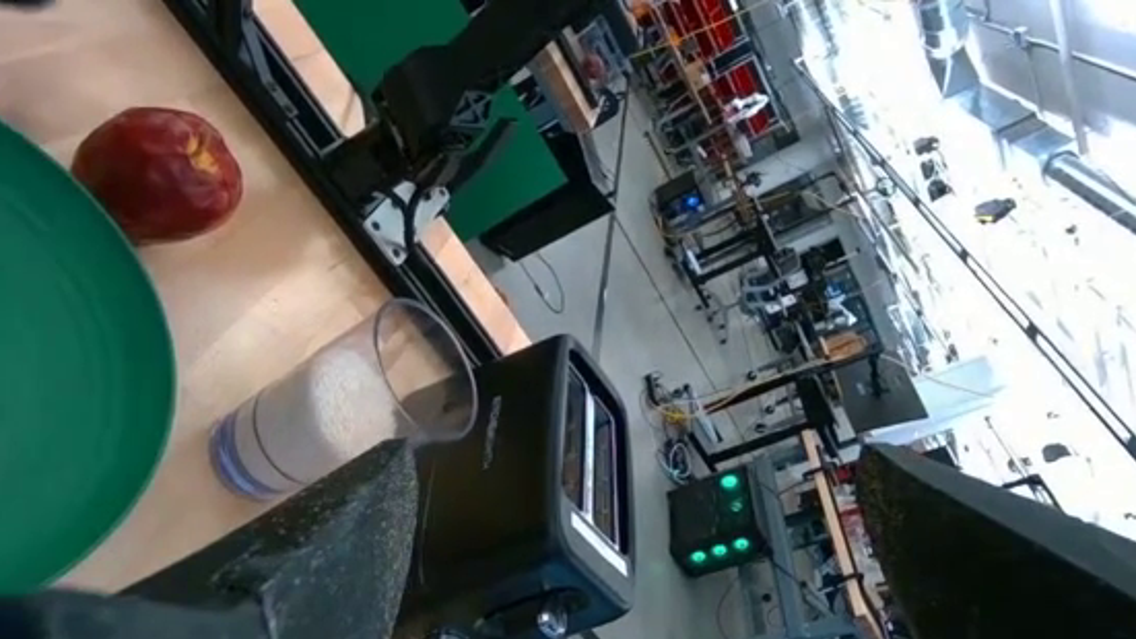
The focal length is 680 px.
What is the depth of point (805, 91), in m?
4.85
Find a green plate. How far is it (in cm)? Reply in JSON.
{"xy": [50, 361], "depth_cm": 32.1}
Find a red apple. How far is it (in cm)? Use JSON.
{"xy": [155, 165], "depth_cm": 35.4}
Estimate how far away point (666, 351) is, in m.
4.39
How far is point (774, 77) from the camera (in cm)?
488.9
